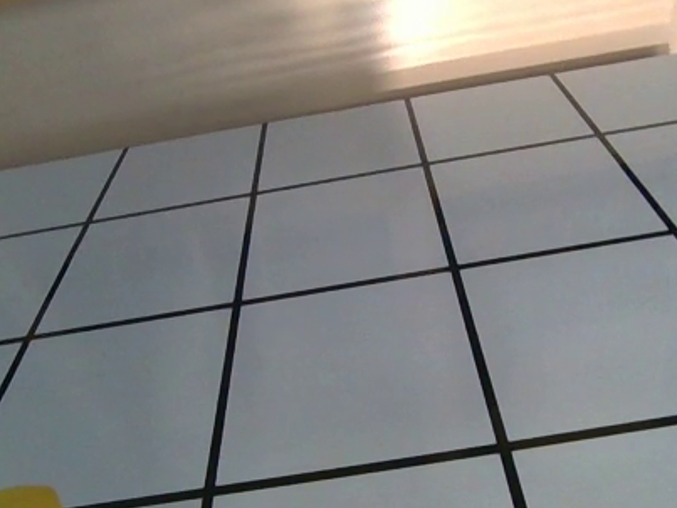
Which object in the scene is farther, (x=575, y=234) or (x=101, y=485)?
(x=575, y=234)

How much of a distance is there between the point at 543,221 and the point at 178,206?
20.7 cm

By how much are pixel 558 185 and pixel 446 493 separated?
7.48 inches

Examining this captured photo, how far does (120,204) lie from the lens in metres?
0.41

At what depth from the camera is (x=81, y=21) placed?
45.7 cm

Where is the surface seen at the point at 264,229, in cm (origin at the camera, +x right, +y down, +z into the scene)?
(-3.9, -1.3, 35.5)

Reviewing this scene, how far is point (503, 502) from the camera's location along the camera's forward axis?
200 mm

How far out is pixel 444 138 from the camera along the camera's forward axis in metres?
0.41

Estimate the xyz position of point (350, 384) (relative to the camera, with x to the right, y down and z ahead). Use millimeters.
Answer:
(5, 50, 252)

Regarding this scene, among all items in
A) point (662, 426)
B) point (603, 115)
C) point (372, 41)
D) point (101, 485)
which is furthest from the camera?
point (372, 41)

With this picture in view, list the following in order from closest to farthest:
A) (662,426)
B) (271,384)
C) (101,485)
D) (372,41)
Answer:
1. (662,426)
2. (101,485)
3. (271,384)
4. (372,41)

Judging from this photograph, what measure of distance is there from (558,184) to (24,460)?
0.896 ft

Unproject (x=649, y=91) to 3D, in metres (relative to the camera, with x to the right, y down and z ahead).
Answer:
(0.195, -0.102, 0.408)

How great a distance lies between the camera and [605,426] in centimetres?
21.5

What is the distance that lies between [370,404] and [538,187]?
16.3cm

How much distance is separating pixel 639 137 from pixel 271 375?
24.8cm

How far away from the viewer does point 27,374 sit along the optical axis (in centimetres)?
29.2

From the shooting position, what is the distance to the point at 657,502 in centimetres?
19.0

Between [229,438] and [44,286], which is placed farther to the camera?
[44,286]

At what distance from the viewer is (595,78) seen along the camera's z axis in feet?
1.44

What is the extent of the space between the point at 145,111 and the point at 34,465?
0.30 metres

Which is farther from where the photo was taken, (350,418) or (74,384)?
(74,384)

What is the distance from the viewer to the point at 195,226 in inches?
14.61
